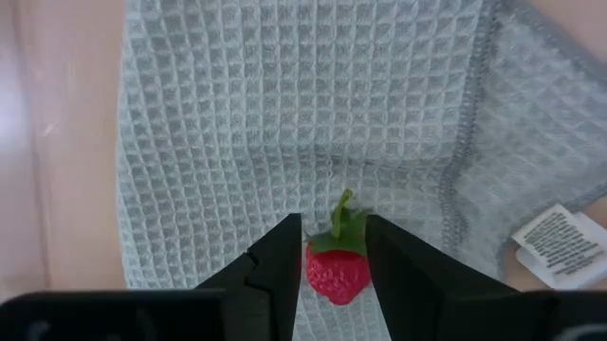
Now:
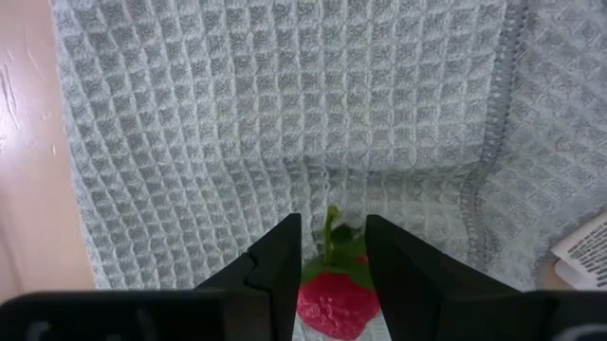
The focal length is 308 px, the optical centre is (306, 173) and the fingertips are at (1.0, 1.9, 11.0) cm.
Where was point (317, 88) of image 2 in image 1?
[327, 91]
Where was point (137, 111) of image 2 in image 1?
[180, 101]
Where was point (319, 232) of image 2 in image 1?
[321, 213]
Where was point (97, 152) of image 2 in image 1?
[142, 133]
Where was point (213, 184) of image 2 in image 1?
[236, 166]
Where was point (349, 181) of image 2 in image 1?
[348, 170]
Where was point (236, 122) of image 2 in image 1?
[261, 115]
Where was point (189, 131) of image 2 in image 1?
[221, 120]
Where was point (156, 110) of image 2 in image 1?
[195, 101]
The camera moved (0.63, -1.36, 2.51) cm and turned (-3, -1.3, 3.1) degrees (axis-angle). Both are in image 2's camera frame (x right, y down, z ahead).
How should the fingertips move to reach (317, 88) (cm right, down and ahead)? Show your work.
Match in image 1: (327, 91)
Lens distortion: small
Corrected for the turn = (327, 91) rotated by (3, 1.3, -3.1) degrees = (329, 72)
Disparity in y = 72 - 88 = -16 px
Pixels from centre = 72 - 173 = -101 px
Depth = (focal length * move down - pixels from centre * move ahead) / disparity = (308 * (-1.36) - (-101) * 2.51) / (-16) = (-418.88 - (-253.51)) / (-16) = -165.37 / (-16) = 10.3 cm
Right of the camera = (x - centre x) * depth / focal length = (317 - 306) * 10.3 / 308 = 0.4 cm
Down from the camera = (y - centre y) * depth / focal length = (88 - 173) * 10.3 / 308 = -2.8 cm
From the fingertips = (right, down, depth) - fingertips = (0.4, -2.8, 10.3) - (1.0, 1.9, 11.0) = (-0.6, -4.7, -0.7) cm
Would the fingertips close on that exact spot? no
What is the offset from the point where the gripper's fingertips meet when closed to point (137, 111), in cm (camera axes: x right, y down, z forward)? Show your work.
Match in image 1: (180, 101)
Lens distortion: small
Corrected for the turn = (180, 101) rotated by (3, 1.3, -3.1) degrees = (182, 91)
Disparity in x = 182 - 137 = 45 px
Pixels from centre = 182 - 306 = -124 px
Depth = (focal length * move right - pixels from centre * move ahead) / disparity = (308 * 0.63 - (-124) * 2.51) / 45 = (194.04 - (-311.24)) / 45 = 505.28 / 45 = 11.2 cm
Right of the camera = (x - centre x) * depth / focal length = (137 - 306) * 11.2 / 308 = -6.1 cm
Down from the camera = (y - centre y) * depth / focal length = (111 - 173) * 11.2 / 308 = -2.3 cm
From the fingertips = (right, down, depth) - fingertips = (-6.1, -2.3, 11.2) - (1.0, 1.9, 11.0) = (-7.1, -4.2, 0.2) cm
Would the fingertips close on that exact spot? no
